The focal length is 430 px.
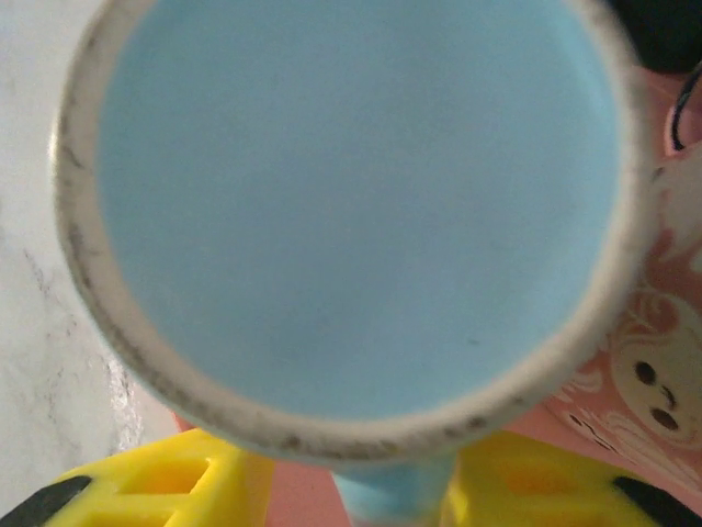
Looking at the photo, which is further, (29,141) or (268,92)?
(29,141)

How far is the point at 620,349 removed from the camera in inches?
3.33

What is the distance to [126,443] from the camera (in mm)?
140

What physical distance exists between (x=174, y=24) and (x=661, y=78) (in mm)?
163

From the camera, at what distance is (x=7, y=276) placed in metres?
0.144

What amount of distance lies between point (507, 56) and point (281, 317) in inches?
1.62

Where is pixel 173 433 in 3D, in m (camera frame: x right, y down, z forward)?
(-0.058, 0.054, 0.140)

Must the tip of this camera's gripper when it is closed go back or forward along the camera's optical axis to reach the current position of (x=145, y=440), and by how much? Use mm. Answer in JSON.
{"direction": "forward", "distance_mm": 47}

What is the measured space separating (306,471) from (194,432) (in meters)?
0.067

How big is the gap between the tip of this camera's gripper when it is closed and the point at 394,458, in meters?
0.050

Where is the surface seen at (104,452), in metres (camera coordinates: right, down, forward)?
(-0.080, 0.061, 0.139)

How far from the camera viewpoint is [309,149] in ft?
0.170

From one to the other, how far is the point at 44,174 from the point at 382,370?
6.03 inches

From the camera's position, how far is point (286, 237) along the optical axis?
51 mm

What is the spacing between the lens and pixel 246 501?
72 mm

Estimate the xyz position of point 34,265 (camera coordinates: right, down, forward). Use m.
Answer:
(-0.107, -0.001, 0.145)

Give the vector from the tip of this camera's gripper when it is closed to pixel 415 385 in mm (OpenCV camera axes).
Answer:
(7, -23, -45)

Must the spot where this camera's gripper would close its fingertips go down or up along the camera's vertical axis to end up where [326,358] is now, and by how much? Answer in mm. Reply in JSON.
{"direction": "up", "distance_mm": 26}

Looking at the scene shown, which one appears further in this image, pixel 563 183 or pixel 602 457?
pixel 602 457

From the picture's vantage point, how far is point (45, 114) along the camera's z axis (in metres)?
0.149

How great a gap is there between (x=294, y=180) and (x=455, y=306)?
0.024 meters

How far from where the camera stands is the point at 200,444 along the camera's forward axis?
74mm

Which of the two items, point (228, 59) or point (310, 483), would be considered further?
point (310, 483)

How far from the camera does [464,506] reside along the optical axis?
0.207 ft
